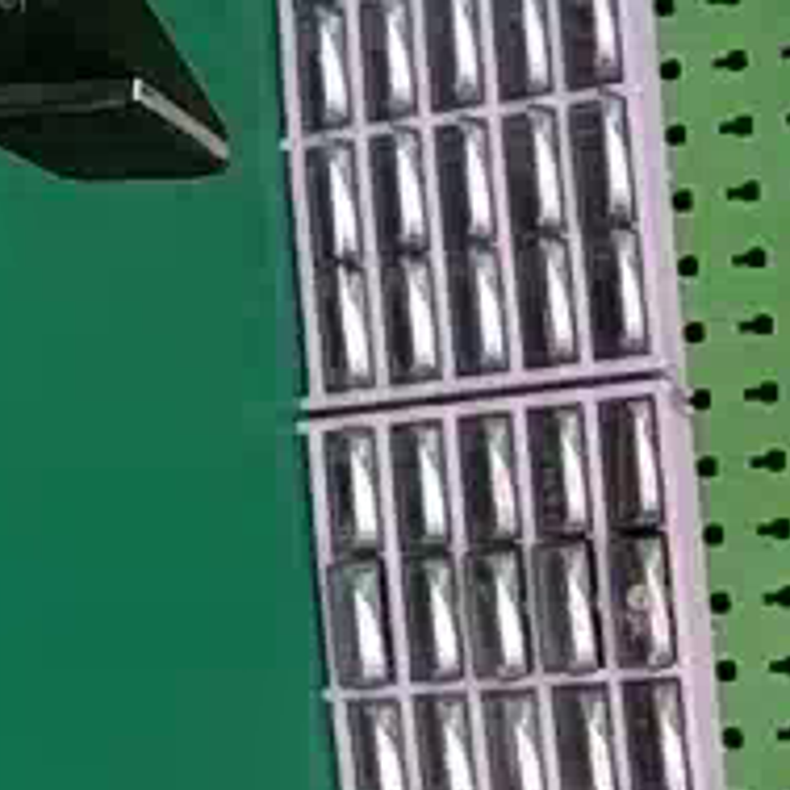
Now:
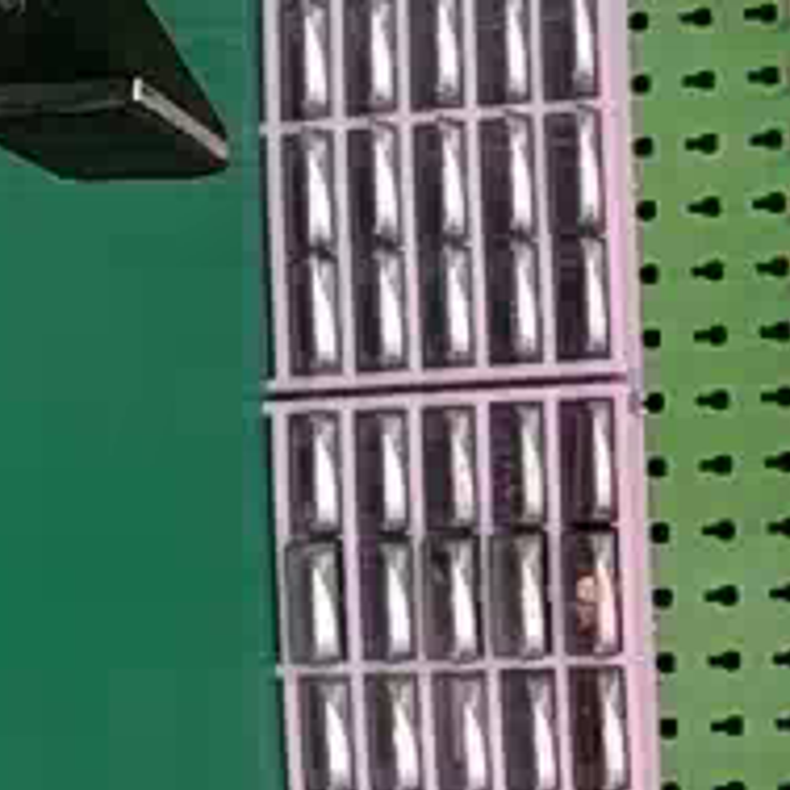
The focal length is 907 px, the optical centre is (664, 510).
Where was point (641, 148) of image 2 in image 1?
[673, 136]
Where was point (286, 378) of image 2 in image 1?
[320, 395]
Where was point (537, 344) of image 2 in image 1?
[572, 345]
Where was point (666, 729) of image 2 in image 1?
[730, 740]
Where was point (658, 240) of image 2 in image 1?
[696, 230]
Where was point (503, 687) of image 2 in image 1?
[555, 704]
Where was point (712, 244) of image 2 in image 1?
[753, 230]
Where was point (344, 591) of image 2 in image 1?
[388, 610]
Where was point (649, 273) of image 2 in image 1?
[688, 265]
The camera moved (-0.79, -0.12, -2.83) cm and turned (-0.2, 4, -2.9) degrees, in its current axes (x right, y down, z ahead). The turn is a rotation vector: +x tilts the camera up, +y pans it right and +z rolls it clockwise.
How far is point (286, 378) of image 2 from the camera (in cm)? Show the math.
Match in image 1: (320, 395)
Lens distortion: small
With the camera's turn undone = (320, 395) rotated by (0.2, -4, 2.9) degrees = (252, 369)
Shift in x = 252 - 286 = -34 px
Pixels from centre = 252 - 664 = -412 px
Depth = (focal length * move right - pixels from centre * move ahead) / shift = (907 * (-0.79) - (-412) * (-2.83)) / (-34) = (-716.53 - 1165.96) / (-34) = -1882.49 / (-34) = 55.4 cm
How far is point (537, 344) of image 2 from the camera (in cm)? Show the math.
Match in image 1: (572, 345)
Lens distortion: small
With the camera's turn undone = (572, 345) rotated by (0.2, -4, 2.9) degrees = (516, 334)
Shift in x = 516 - 537 = -21 px
Pixels from centre = 516 - 664 = -148 px
Depth = (focal length * move right - pixels from centre * move ahead) / shift = (907 * (-0.79) - (-148) * (-2.83)) / (-21) = (-716.53 - 418.84) / (-21) = -1135.37 / (-21) = 54.1 cm
